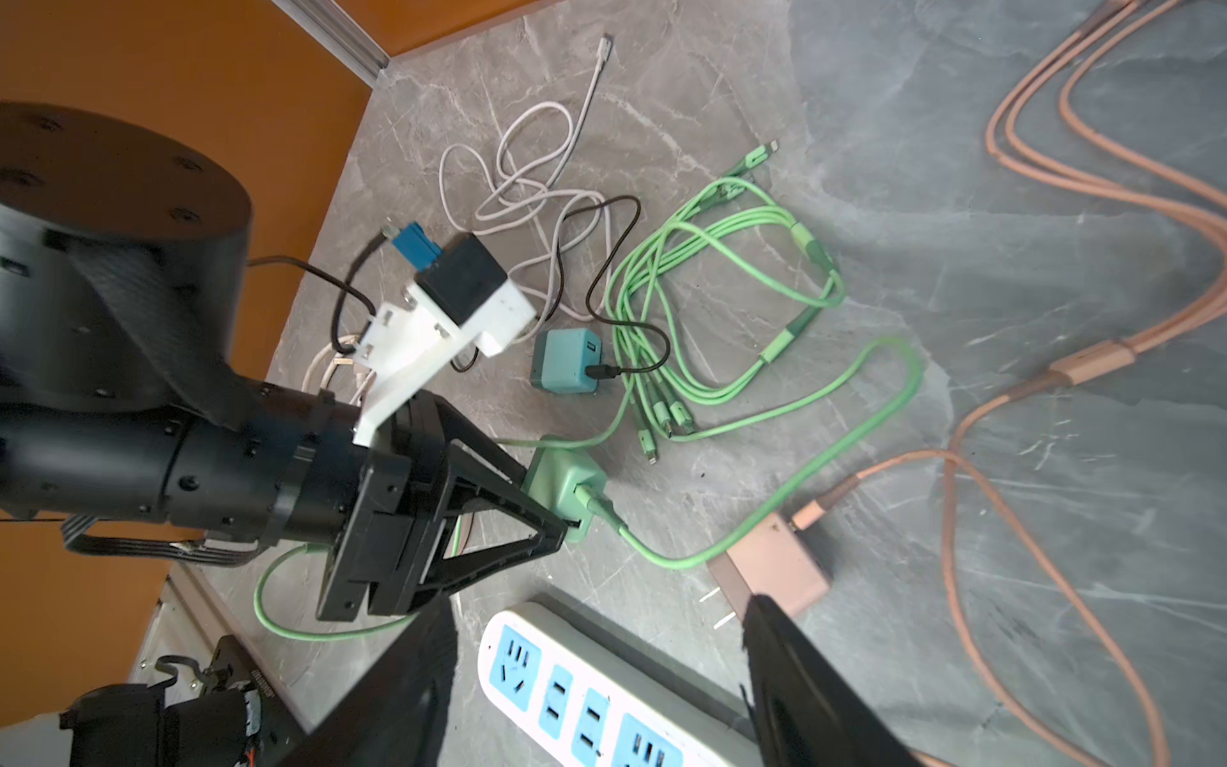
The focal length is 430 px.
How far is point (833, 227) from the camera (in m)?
0.259
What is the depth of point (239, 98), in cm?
57.6
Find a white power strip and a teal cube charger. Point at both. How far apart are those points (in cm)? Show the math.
White power strip: at (590, 707), depth ~ 23.2 cm
Teal cube charger: at (569, 349), depth ~ 30.3 cm
Offset in the image plane ~ 18.4 cm
Depth offset = 30.3 - 23.2 = 7.1 cm
Straight-line distance = sqrt(offset in the image plane**2 + depth offset**2) = sqrt(18.4**2 + 7.1**2) = 19.7 cm
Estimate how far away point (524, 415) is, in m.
0.344
